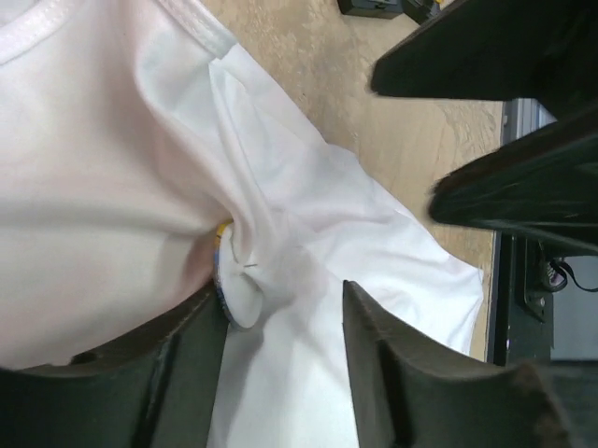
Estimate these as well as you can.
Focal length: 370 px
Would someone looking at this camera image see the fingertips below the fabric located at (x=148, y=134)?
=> yes
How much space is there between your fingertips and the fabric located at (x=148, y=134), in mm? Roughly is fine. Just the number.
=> 77
